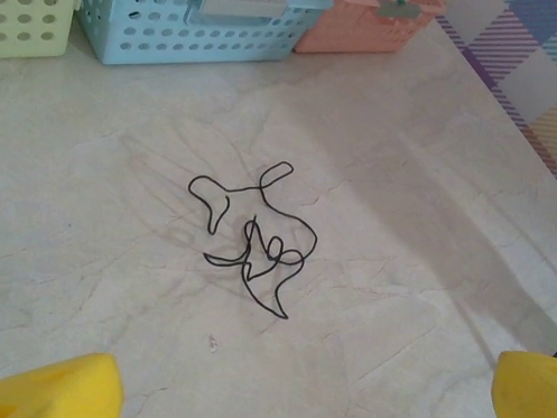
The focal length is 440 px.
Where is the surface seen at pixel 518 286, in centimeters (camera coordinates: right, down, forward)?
(25.7, 8.3, 45.6)

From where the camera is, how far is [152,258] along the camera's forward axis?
293 millimetres

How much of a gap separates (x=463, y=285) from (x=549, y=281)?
0.497 ft

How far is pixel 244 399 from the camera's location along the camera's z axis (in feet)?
0.895

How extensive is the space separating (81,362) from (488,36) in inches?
32.48

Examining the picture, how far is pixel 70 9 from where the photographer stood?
302 mm

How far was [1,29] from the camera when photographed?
0.291 meters

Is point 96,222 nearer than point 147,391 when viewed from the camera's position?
No

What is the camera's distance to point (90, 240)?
0.920ft

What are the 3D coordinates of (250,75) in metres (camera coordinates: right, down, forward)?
(-0.027, -0.129, 0.429)

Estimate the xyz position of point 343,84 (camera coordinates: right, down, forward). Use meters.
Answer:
(0.074, -0.140, 0.494)

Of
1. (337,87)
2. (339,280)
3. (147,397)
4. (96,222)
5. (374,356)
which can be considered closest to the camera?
(147,397)

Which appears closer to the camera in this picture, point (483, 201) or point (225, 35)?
point (225, 35)

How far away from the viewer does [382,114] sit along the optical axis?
50.0 centimetres

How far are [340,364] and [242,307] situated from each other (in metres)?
0.083

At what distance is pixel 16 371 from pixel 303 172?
10.05 inches

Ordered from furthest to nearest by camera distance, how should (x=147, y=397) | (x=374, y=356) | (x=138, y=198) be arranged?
1. (x=374, y=356)
2. (x=138, y=198)
3. (x=147, y=397)

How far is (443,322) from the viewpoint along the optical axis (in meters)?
0.380

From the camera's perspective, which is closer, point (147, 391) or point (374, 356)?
point (147, 391)

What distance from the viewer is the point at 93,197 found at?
11.65 inches

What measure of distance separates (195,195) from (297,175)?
0.101 m

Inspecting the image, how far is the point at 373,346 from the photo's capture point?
334 millimetres

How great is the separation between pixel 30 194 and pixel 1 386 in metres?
0.229
